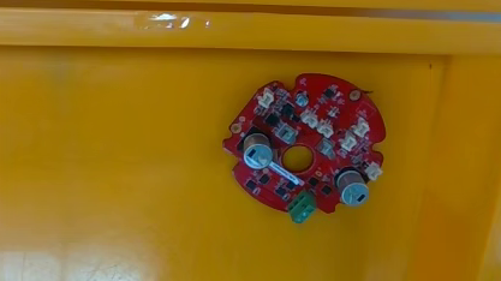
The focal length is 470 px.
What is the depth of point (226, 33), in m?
0.20
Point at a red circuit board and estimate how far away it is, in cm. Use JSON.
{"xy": [347, 111], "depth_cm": 26.8}
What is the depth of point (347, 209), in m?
0.30
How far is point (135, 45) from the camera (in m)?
0.20
